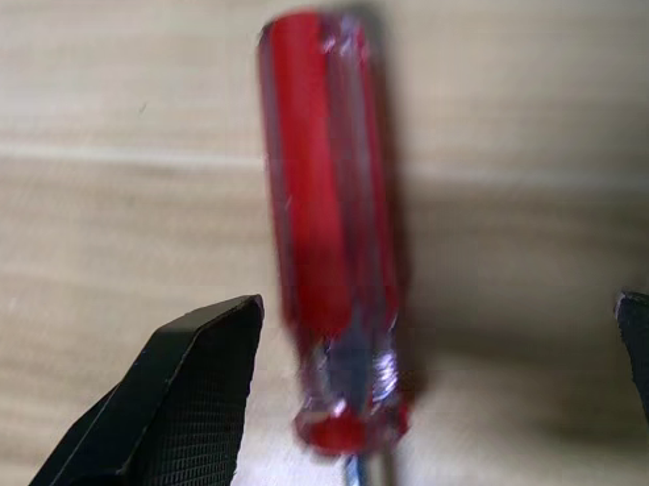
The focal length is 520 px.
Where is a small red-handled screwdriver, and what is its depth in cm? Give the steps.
Location: (332, 225)
Endpoints: (283, 300), (398, 288)
Apparent span = sqrt((398 - 283)^2 + (300 - 288)^2) = 116 px
Actual span ≈ 2.4 cm
Depth = focal length * actual span / apparent span = 520 * 2.4 / 116 = 10.8 cm
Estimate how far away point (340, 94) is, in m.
0.11
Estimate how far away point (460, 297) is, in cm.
11.2
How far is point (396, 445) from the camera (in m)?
0.11
